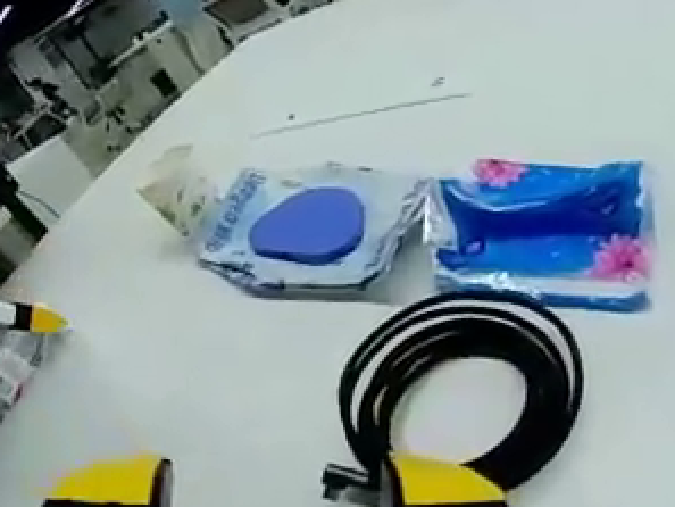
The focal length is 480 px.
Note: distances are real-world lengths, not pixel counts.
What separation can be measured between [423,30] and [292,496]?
1.990 ft

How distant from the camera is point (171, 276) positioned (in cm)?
43.5

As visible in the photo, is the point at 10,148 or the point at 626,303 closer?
the point at 626,303

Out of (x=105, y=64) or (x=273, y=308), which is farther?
(x=105, y=64)

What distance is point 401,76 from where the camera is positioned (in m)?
0.531

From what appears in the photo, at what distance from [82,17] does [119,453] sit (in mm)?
5603

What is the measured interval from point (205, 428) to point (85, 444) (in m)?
0.119

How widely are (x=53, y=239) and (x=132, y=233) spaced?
0.287 m

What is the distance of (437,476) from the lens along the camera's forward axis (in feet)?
0.321

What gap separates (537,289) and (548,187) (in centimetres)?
6.3

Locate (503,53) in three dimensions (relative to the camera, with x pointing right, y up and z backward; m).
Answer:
(0.185, 0.211, -0.462)

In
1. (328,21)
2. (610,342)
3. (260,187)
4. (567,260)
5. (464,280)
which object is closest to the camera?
(610,342)

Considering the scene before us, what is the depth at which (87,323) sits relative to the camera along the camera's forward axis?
44.4 centimetres

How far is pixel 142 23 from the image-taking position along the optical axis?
4666 mm

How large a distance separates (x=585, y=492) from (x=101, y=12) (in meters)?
5.775

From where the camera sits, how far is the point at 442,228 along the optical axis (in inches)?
11.18

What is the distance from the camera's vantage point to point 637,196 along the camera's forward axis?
0.215m

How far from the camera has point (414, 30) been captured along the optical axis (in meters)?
0.632

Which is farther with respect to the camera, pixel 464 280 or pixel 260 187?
pixel 260 187

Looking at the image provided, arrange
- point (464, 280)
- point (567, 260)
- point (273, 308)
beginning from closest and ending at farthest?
point (567, 260)
point (464, 280)
point (273, 308)

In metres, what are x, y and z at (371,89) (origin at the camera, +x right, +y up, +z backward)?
(0.044, 0.191, -0.539)

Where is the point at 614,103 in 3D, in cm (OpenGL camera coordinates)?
(22.5, 11.5, -32.2)

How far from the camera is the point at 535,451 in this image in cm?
17.3
